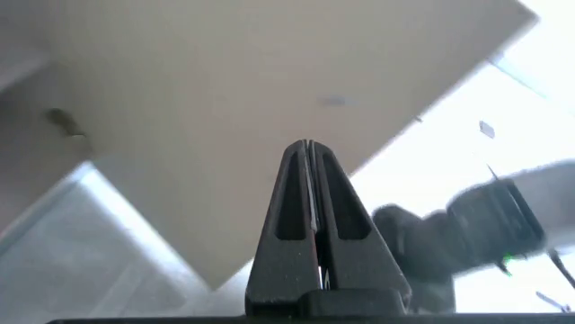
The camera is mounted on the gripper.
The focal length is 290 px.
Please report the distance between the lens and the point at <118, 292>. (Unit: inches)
25 in.

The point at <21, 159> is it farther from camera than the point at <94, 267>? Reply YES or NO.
NO.

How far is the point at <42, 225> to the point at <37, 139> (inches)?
8 in.

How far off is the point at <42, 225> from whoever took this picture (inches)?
26 in.

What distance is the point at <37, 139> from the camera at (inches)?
23 in.

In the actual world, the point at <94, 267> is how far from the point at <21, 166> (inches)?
10 in.

